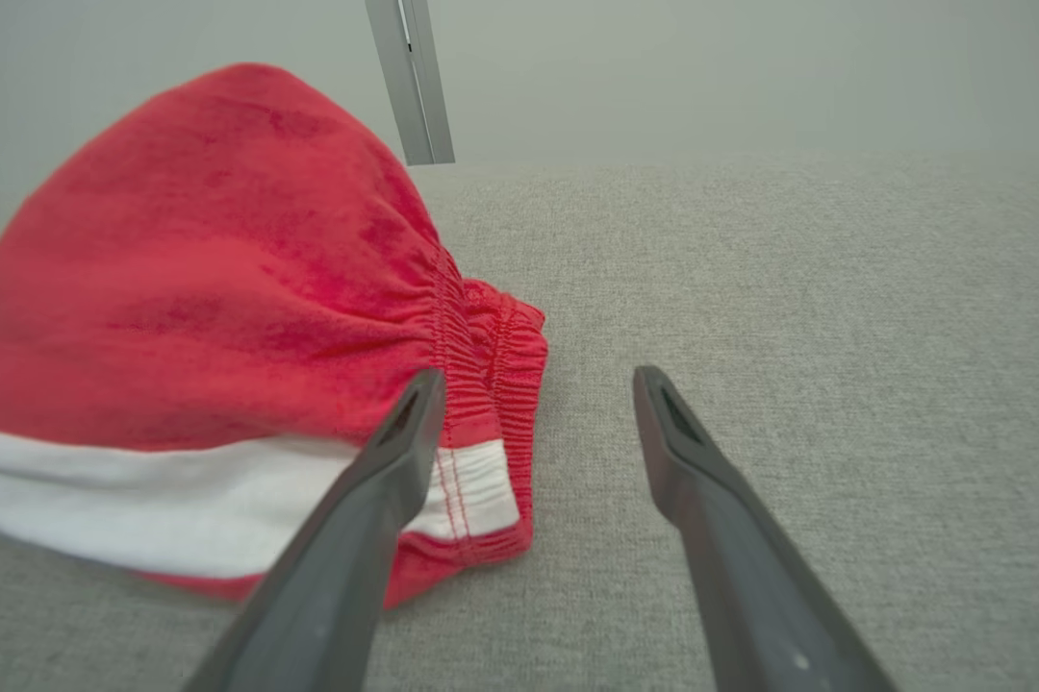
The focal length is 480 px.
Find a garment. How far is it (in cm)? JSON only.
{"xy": [194, 307], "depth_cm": 10.9}
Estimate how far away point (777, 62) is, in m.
0.546
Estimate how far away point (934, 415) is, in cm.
15.4
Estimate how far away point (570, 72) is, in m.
0.577
